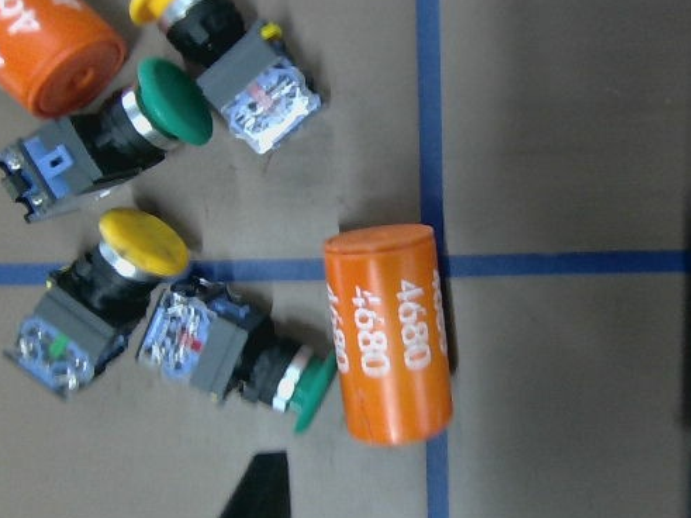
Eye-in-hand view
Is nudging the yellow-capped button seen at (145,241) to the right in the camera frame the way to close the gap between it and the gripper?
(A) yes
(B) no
A
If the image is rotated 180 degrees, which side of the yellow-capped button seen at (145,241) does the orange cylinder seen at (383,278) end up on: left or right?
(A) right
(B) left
B
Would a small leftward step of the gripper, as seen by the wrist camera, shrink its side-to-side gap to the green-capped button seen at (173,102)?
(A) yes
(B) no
A
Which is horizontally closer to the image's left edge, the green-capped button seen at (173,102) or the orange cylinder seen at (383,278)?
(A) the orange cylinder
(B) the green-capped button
B
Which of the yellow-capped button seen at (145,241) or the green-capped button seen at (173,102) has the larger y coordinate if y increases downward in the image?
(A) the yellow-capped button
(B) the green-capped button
A
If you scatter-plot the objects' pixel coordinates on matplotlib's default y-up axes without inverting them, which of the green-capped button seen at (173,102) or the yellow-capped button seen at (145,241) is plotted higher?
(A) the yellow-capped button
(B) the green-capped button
A
